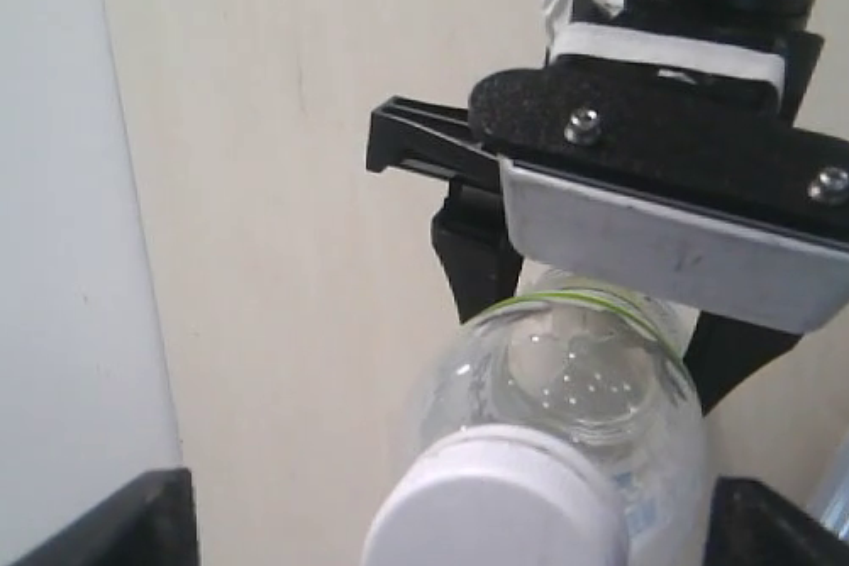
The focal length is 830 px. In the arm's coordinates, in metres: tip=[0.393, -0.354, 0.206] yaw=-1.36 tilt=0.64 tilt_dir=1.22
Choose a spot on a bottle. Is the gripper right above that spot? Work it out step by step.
Bottle: at (553, 482)
Spot straight below the gripper: (463, 535)
Gap right in the picture ~ 0.011 m
Gap up in the picture ~ 0.008 m
Picture right, in the arm's axes = (cos(yaw), sin(yaw)) = (cos(-1.36), sin(-1.36)) = (0.209, -0.978)
Picture up, in the arm's axes = (-sin(yaw), cos(yaw)) = (0.978, 0.209)
Move = gap right * picture right + gap up * picture up = 0.011 * (0.209, -0.978) + 0.008 * (0.978, 0.209) = (0.010, -0.009) m
Target = tip + move = (0.393, -0.354) + (0.010, -0.009) = (0.403, -0.363) m
Length of the move = sqrt(0.010**2 + (-0.009)**2) = 0.013 m
Lined up (within 0.02 m)? 0.013 < 0.02, so yes
